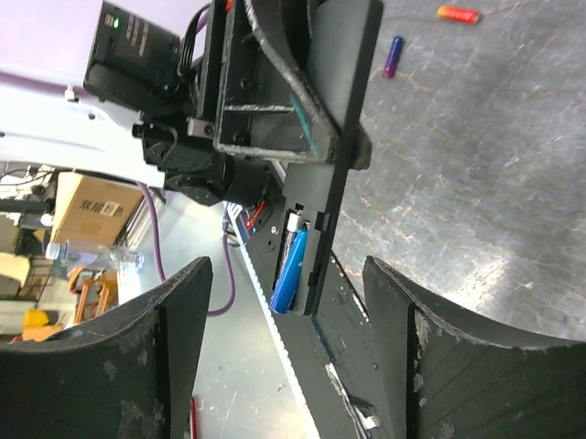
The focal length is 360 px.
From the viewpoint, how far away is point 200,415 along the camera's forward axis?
0.51 meters

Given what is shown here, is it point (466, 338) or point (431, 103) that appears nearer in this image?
point (466, 338)

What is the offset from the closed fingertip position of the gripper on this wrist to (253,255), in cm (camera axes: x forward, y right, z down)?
(34.2, -5.0, 3.1)

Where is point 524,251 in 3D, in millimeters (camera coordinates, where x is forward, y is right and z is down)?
(255, 167, 23)

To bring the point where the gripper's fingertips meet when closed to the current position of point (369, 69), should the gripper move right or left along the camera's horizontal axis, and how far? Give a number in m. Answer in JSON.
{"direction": "right", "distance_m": 0.036}

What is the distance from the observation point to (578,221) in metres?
0.24

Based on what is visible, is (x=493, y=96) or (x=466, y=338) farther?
(x=493, y=96)

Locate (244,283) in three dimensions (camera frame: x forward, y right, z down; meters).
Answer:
(0.498, -0.066, 0.088)

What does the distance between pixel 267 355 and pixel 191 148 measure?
0.26m

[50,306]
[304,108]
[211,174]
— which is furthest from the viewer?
[50,306]

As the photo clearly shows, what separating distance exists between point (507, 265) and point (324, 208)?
0.587ft

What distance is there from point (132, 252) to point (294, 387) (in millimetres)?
567

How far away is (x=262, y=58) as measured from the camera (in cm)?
19.6

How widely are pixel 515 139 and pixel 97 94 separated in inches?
12.57

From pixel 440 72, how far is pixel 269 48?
8.99 inches

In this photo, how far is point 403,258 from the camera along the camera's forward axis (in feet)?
1.07

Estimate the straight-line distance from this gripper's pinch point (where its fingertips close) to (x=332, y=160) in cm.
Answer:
4.8

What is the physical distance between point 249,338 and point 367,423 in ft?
0.64

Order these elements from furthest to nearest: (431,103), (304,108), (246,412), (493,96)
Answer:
(246,412)
(431,103)
(493,96)
(304,108)

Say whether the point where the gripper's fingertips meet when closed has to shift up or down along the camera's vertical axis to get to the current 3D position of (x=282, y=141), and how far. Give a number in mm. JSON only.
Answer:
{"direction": "up", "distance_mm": 57}

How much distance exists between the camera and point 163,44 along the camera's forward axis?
251 millimetres

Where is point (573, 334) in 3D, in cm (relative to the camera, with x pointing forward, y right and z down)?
(22.6, 18.0, 7.3)

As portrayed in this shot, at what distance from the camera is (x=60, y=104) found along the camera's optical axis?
29.8cm

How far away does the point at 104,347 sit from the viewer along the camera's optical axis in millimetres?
63

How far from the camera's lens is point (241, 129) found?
0.668 feet

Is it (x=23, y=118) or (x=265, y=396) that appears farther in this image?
(x=265, y=396)

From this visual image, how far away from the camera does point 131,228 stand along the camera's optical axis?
2.976 ft
